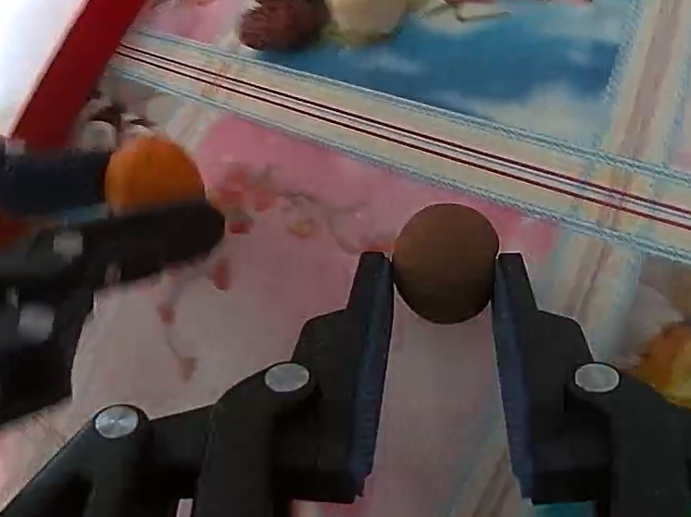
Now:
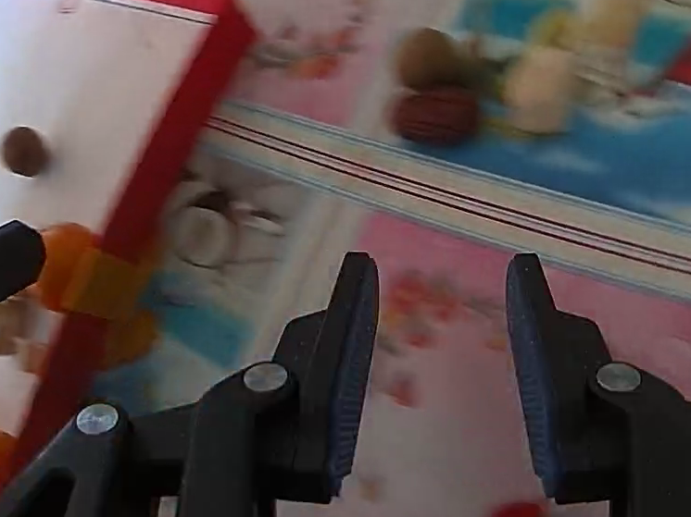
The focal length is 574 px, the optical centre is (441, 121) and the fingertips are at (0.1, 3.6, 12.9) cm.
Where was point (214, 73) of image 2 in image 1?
[124, 7]
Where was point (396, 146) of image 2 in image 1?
[249, 57]
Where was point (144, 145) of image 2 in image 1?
[45, 68]
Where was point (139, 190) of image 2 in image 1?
[40, 107]
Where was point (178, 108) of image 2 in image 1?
[80, 36]
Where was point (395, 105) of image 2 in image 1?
[243, 18]
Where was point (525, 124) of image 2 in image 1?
[342, 25]
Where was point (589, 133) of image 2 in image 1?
[416, 37]
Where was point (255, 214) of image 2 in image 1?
[136, 122]
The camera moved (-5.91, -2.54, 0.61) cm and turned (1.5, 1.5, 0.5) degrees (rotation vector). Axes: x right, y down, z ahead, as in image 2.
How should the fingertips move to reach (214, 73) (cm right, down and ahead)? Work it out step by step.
Match in image 1: (124, 7)
Lens distortion: too large to triangulate
Depth by eye ≈ 21.1 cm
Right of the camera ≈ -8.9 cm
Down from the camera ≈ -1.9 cm
Offset = (right, down, depth) - fingertips = (-8.9, -1.9, 21.1) - (0.1, 3.6, 12.9) = (-9.0, -5.5, 8.2) cm
Would the fingertips close on that exact spot? no
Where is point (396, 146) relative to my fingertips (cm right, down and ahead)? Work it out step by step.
Match in image 1: (249, 57)
Lens distortion: small
With the camera's turn undone = (249, 57) rotated by (-1.5, -1.5, -0.5) degrees = (232, 73)
Shift in x = 232 - 396 = -164 px
Pixels from centre = 232 - 441 = -209 px
Depth = (focal length · move right - pixels from centre · move ahead) / shift = (574 · (-5.91) - (-209) · 0.61) / (-164) = (-3392.34 - (-127.49)) / (-164) = -3264.85 / (-164) = 19.9 cm
Right of the camera = (x - centre x) · depth / focal length = (396 - 441) · 19.9 / 574 = -1.6 cm
Down from the camera = (y - centre y) · depth / focal length = (146 - 121) · 19.9 / 574 = 0.9 cm
Offset = (right, down, depth) - fingertips = (-1.6, 0.9, 19.9) - (0.1, 3.6, 12.9) = (-1.7, -2.7, 7.0) cm
Would the fingertips close on that exact spot? no
